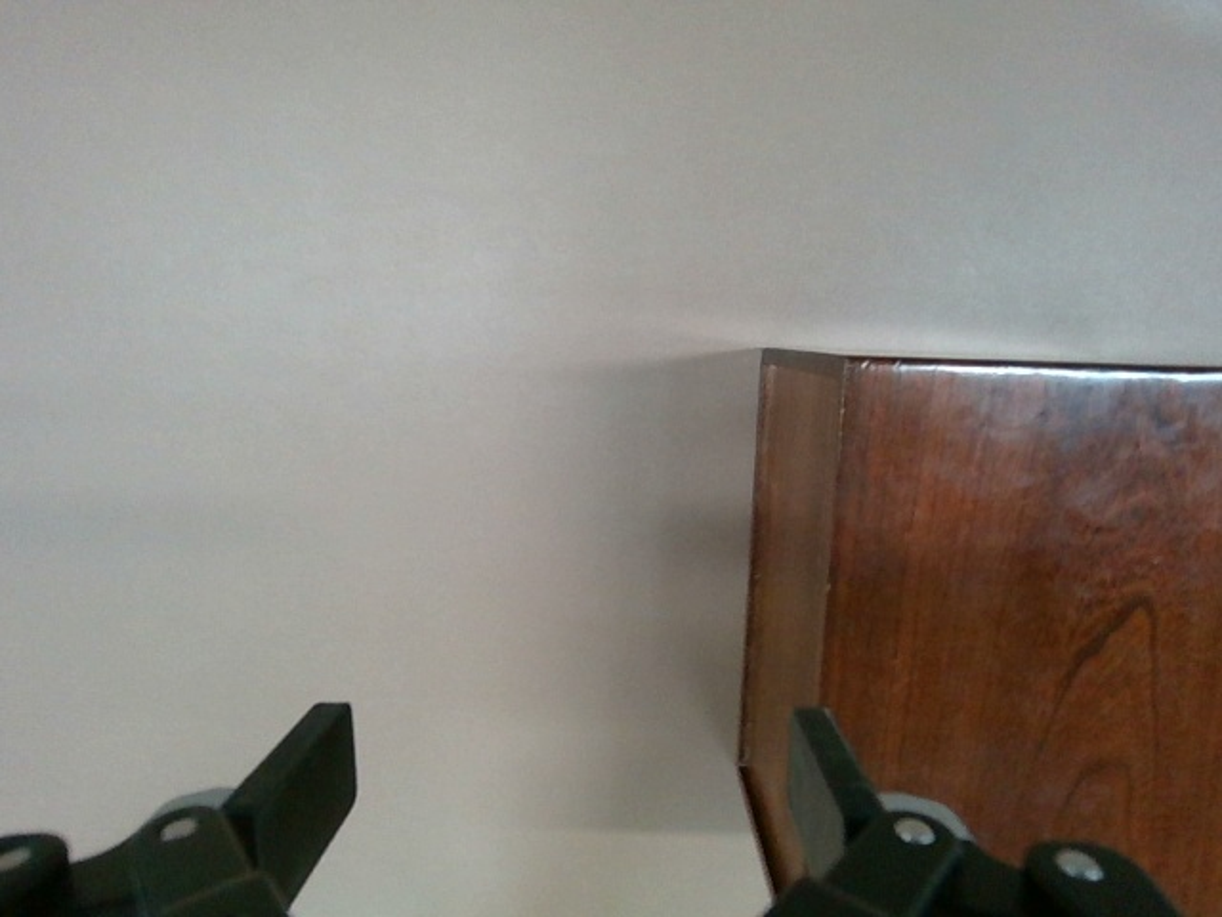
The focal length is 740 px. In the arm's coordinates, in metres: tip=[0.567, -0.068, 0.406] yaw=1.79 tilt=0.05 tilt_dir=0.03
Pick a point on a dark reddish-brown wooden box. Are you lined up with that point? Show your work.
Dark reddish-brown wooden box: pixel (986, 539)
Spot straight below the gripper: (609, 474)
Error right in the image ≈ 0.190 m
Error up in the image ≈ -0.003 m
Image right, in the arm's axes = (cos(yaw), sin(yaw)) = (cos(1.79), sin(1.79)) = (-0.217, 0.976)
Image up, in the arm's axes = (-sin(yaw), cos(yaw)) = (-0.976, -0.217)
Move = error right * image right + error up * image up = 0.190 * (-0.217, 0.976) + (-0.003) * (-0.976, -0.217) = (-0.038, 0.186) m
Goal = tip + move = (0.567, -0.068) + (-0.038, 0.186) = (0.529, 0.118) m
Length of the move = sqrt((-0.038)^2 + 0.186^2) = 0.190 m
Lined up (within 0.02 m)? 0.190 >= 0.02, so no
